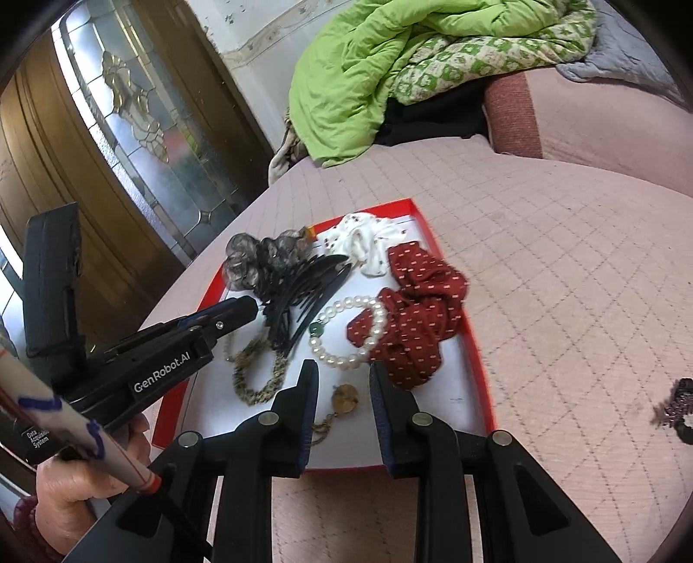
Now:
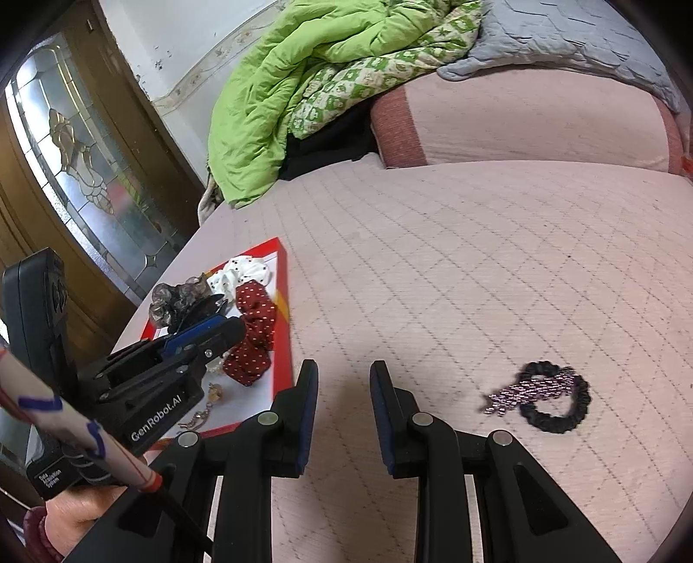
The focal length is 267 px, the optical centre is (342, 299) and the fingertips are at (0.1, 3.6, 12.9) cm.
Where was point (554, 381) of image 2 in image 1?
out of view
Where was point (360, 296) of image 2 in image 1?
[534, 286]
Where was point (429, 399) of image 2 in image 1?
[618, 411]
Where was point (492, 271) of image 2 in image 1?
[644, 284]
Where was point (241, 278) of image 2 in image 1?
[375, 239]
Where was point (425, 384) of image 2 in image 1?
[615, 395]
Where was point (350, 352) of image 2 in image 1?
[540, 353]
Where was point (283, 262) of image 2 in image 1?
[426, 228]
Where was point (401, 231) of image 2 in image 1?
[552, 221]
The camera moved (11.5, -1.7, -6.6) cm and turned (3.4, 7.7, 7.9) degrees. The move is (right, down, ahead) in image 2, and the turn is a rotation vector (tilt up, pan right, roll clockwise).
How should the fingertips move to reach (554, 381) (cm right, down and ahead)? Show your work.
In image 1: out of view, so can't triangulate
Depth ≈ 13.5 cm
Right of the camera ≈ 14.7 cm
Down from the camera ≈ 5.7 cm
Offset = (right, down, depth) − fingertips = (14.7, 5.7, 13.5) − (0.1, 3.6, 12.9) = (14.6, 2.1, 0.6) cm
Between the fingers? no
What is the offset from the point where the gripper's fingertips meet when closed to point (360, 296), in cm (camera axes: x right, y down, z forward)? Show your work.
In image 1: (534, 286)
Lens distortion: too large to triangulate
Depth ≈ 26.9 cm
Right of the camera = (x − centre x) × depth / focal length = (360 − 342) × 26.9 / 267 = 1.8 cm
Down from the camera = (y − centre y) × depth / focal length = (296 − 299) × 26.9 / 267 = -0.3 cm
Offset = (right, down, depth) − fingertips = (1.8, -0.3, 26.9) − (0.1, 3.6, 12.9) = (1.7, -3.9, 14.0) cm
Between the fingers? no
